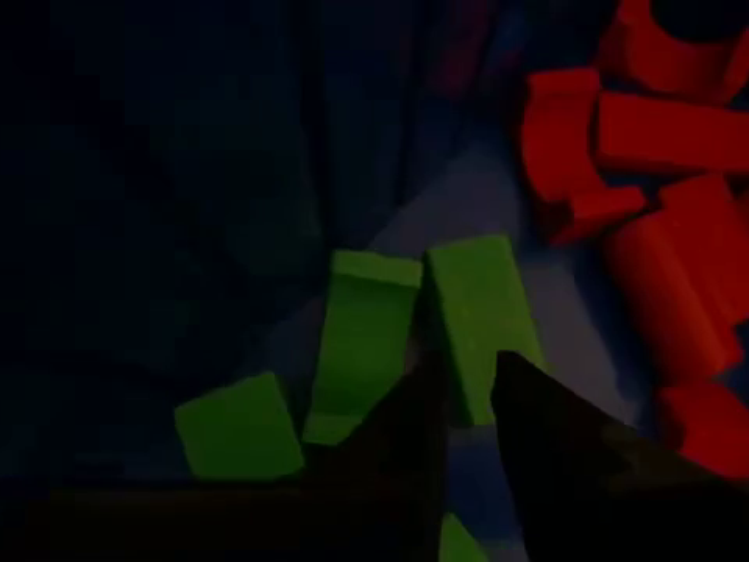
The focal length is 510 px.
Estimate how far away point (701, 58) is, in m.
0.23
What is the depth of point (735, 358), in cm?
18.6
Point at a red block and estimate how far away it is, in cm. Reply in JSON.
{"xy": [662, 138], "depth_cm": 21.0}
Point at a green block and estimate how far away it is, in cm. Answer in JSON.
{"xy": [231, 423], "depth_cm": 15.1}
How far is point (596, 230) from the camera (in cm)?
21.0
